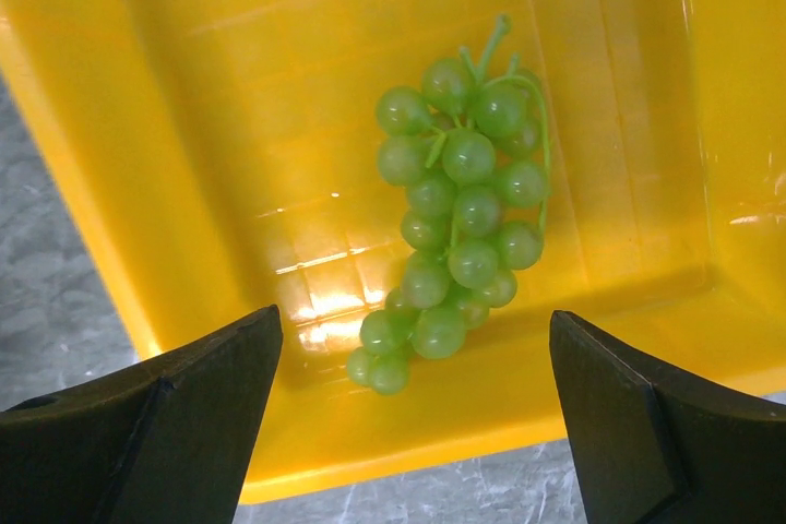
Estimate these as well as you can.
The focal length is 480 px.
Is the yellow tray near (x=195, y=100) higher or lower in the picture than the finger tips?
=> higher
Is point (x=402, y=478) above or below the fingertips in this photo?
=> below
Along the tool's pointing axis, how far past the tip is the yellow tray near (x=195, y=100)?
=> ~10.1 cm
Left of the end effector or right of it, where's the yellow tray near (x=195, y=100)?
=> left
